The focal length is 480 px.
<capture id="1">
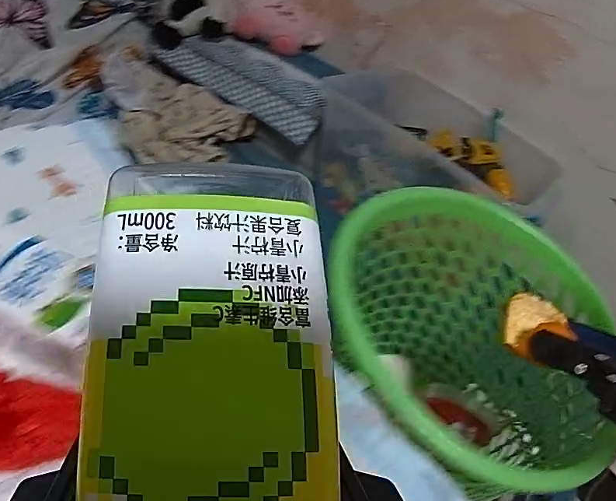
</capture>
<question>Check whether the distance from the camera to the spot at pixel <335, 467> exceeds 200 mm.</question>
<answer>no</answer>
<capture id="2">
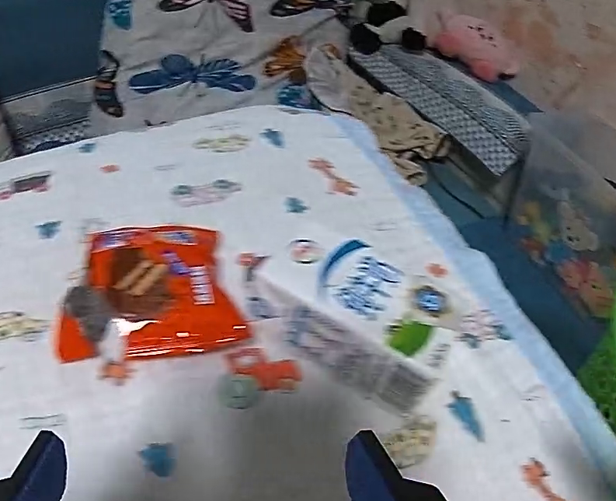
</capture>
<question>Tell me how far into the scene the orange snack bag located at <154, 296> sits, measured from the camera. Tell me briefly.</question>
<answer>Somewhere near 240 mm.</answer>
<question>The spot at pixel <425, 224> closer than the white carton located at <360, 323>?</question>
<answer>no</answer>
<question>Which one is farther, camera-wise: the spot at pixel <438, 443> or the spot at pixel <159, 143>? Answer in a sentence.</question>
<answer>The spot at pixel <159, 143> is farther.</answer>
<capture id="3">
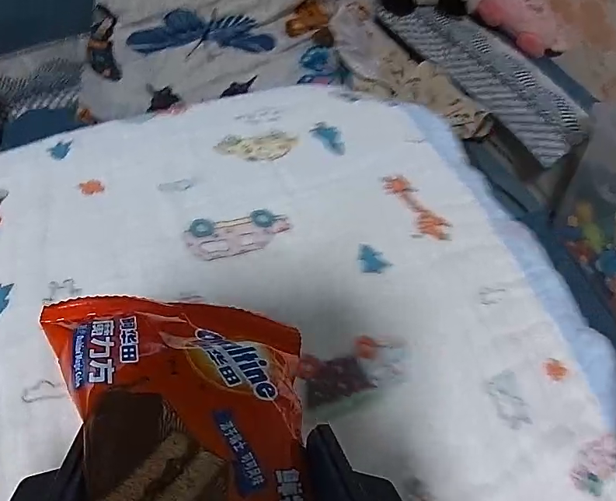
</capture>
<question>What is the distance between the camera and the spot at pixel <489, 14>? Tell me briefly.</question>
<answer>Approximately 899 mm.</answer>
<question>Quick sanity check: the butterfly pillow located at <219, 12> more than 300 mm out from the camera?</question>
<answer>yes</answer>
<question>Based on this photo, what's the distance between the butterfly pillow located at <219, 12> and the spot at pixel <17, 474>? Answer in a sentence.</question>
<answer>It's about 844 mm.</answer>
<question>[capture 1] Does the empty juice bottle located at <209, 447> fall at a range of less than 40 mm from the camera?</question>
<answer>no</answer>
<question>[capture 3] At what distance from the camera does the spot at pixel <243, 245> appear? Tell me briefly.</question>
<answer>Roughly 229 mm from the viewpoint.</answer>
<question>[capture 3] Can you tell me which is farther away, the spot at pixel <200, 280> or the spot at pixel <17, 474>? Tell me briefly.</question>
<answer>Farther: the spot at pixel <200, 280></answer>
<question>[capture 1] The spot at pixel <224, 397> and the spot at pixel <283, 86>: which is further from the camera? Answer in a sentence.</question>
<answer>My answer is the spot at pixel <283, 86>.</answer>
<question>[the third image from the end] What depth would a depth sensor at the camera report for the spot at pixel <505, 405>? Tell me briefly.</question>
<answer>Around 458 mm.</answer>
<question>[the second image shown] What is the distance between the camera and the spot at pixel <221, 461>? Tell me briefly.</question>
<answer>About 206 mm from the camera.</answer>
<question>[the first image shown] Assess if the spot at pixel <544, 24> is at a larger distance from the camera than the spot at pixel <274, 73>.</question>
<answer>no</answer>
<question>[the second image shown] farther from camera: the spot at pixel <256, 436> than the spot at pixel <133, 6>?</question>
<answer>no</answer>
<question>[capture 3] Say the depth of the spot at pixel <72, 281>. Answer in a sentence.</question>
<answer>It's 195 mm away.</answer>
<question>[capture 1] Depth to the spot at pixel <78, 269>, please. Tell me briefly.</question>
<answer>257 mm from the camera.</answer>
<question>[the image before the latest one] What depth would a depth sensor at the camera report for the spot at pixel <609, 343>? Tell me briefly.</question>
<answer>Looks like 311 mm.</answer>
